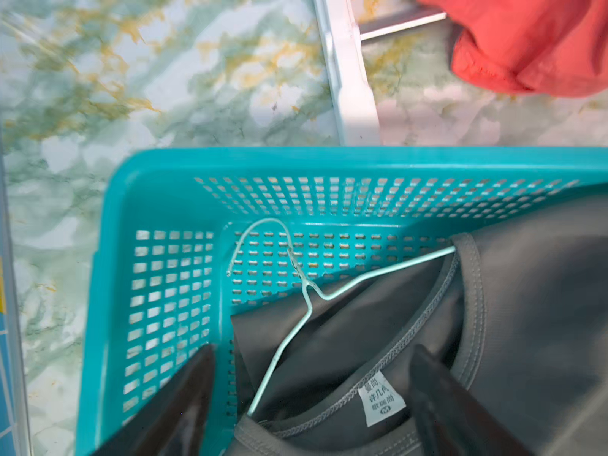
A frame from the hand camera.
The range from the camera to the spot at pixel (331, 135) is 25.6 centimetres.
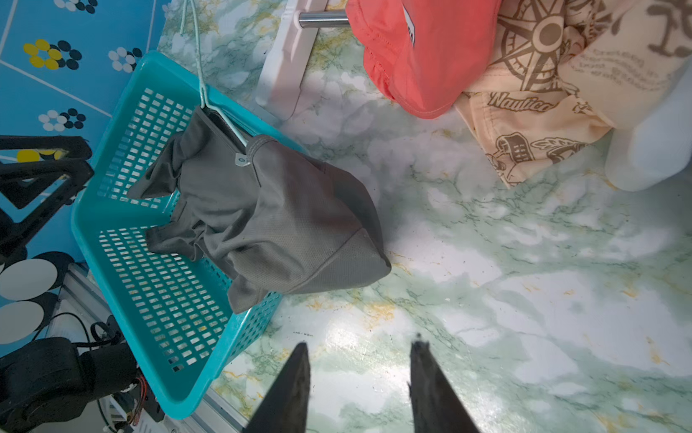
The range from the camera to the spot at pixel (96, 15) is 54.1 centimetres.
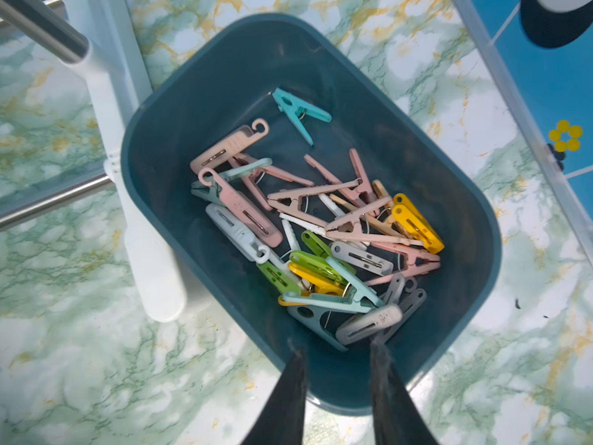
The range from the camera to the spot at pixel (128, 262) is 24.2 centimetres.
